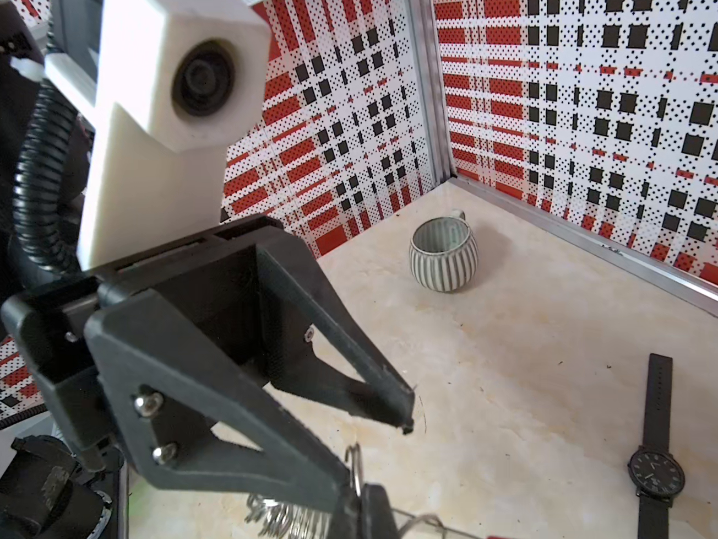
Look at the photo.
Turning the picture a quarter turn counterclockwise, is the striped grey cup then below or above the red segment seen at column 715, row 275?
below
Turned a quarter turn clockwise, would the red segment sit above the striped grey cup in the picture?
no
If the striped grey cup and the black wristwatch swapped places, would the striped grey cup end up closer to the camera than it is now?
yes
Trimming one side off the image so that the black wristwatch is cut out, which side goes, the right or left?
right
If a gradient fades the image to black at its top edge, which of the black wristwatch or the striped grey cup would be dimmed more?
the striped grey cup
